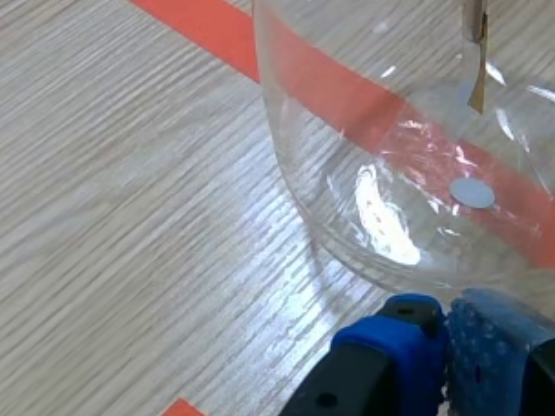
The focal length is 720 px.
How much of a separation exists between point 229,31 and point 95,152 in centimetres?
6.0

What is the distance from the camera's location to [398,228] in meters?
0.178

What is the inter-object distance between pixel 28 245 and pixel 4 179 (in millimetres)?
27

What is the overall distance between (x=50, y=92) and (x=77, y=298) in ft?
0.264

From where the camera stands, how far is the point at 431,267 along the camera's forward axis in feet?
0.556

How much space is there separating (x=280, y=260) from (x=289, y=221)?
0.012 m

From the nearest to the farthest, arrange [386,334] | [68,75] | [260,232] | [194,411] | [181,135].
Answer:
[386,334] < [194,411] < [260,232] < [181,135] < [68,75]

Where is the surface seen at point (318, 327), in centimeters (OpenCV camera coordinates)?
(1.0, 2.9, 17.2)

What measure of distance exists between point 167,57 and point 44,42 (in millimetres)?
46

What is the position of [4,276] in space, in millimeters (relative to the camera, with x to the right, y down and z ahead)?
(-72, 19, 202)

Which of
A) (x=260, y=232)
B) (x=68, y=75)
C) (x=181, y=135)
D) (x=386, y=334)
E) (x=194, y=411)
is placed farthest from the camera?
(x=68, y=75)

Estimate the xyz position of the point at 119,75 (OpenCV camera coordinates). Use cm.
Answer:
(-4.9, -4.1, 24.3)

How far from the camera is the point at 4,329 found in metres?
0.192

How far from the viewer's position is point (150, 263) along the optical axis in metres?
0.195

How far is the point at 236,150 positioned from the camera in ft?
0.700

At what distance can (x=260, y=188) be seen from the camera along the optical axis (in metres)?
0.203

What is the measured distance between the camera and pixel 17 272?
0.664 feet

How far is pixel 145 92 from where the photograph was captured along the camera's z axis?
0.774ft

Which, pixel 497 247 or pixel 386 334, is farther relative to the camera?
pixel 497 247

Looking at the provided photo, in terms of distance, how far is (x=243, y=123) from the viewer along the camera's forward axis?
219 millimetres

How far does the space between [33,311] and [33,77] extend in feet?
0.295

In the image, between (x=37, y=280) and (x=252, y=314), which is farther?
(x=37, y=280)

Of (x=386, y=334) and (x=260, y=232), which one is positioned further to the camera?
(x=260, y=232)
